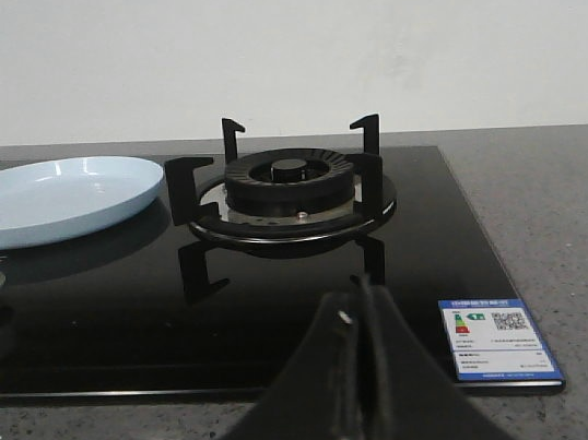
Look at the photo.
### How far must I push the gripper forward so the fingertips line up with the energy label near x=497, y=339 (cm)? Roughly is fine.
Roughly 12 cm.

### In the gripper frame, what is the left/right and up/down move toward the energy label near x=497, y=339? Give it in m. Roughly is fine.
Right by 0.07 m / down by 0.09 m.

